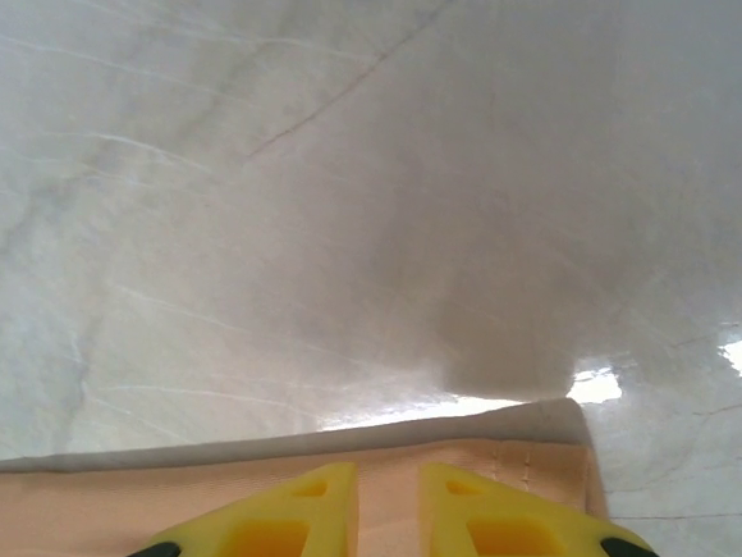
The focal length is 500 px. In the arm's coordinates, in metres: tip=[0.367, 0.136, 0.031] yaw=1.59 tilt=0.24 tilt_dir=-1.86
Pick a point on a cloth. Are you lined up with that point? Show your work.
Cloth: pixel (53, 533)
Where the gripper would land: (406, 424)
Gap right in the image ≈ -0.109 m
Gap up in the image ≈ -0.054 m
Image right, in the arm's axes = (cos(yaw), sin(yaw)) = (cos(1.59), sin(1.59)) = (-0.019, 1.000)
Image up, in the arm's axes = (-sin(yaw), cos(yaw)) = (-1.000, -0.019)
Move = gap right × image right + gap up × image up = -0.109 × (-0.019, 1.000) + (-0.054) × (-1.000, -0.019) = (0.056, -0.108) m
Goal = tip + move = (0.367, 0.136) + (0.056, -0.108) = (0.423, 0.028) m
Distance to move = √(0.056² + (-0.108)²) = 0.122 m
Lined up (within 0.02 m)? 0.122 ≥ 0.02, so no
